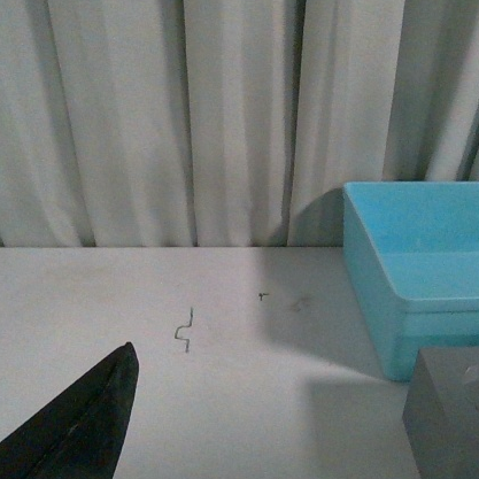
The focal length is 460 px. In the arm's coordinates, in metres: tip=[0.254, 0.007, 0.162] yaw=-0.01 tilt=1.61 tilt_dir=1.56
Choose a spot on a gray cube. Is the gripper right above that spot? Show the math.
Gray cube: at (473, 458)
Going straight down, the gripper lands: below the picture
Error right in the picture ~ 0.116 m
Error up in the picture ~ 0.101 m
Picture right, in the arm's axes = (cos(yaw), sin(yaw)) = (cos(-0.01), sin(-0.01)) = (1.000, -0.010)
Picture up, in the arm's axes = (-sin(yaw), cos(yaw)) = (0.010, 1.000)
Move = error right * picture right + error up * picture up = 0.116 * (1.000, -0.010) + 0.101 * (0.010, 1.000) = (0.117, 0.100) m
Goal = tip + move = (0.254, 0.007) + (0.117, 0.100) = (0.371, 0.107) m
Length of the move = sqrt(0.117**2 + 0.100**2) = 0.154 m
Lined up (within 0.02 m)? 0.154 >= 0.02, so no
